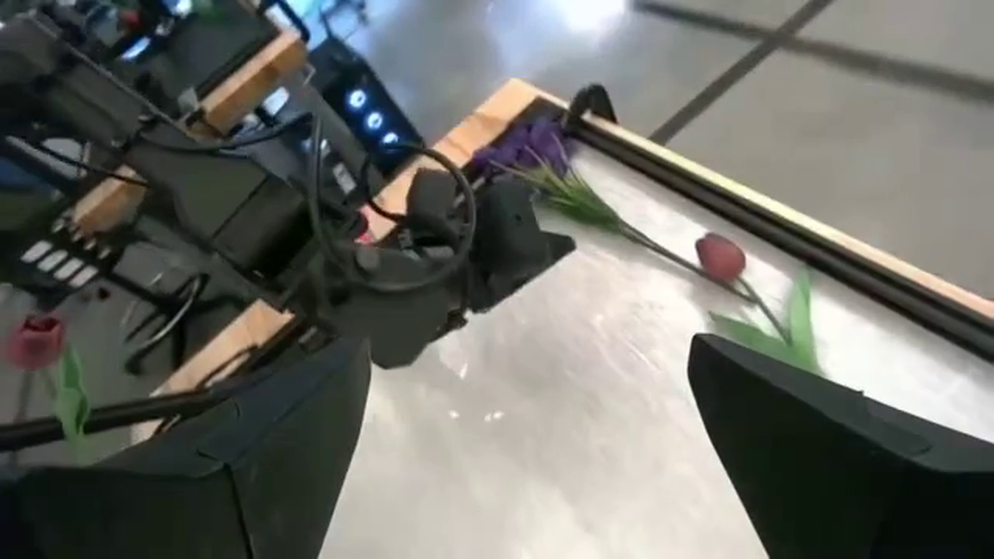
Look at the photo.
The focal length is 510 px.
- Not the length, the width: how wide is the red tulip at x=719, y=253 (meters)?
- The red tulip at x=719, y=253: about 0.045 m.
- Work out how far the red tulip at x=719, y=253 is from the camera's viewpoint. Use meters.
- Roughly 0.437 m from the viewpoint.
